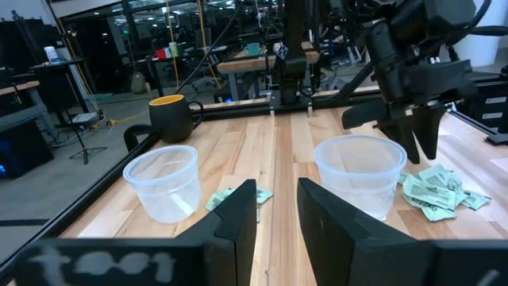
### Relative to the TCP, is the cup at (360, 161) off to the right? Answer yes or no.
yes

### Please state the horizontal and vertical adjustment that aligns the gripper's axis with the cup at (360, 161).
right: 0.124 metres / down: 0.076 metres

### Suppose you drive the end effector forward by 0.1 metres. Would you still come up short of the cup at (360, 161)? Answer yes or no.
yes

